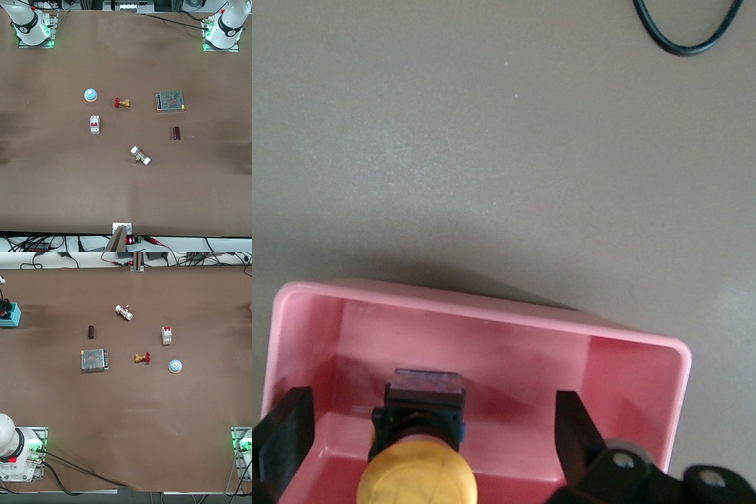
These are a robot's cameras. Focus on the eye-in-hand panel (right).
> Determine if the pink bin seen at <473, 309> is positioned left of the end effector. Yes or no?
no
> In the image, to point at the pink bin seen at <473, 309>, up or down for the end effector?
up
> Are my finger tips less than 2 cm off from the yellow button seen at <418, 477>? Yes or no?
no
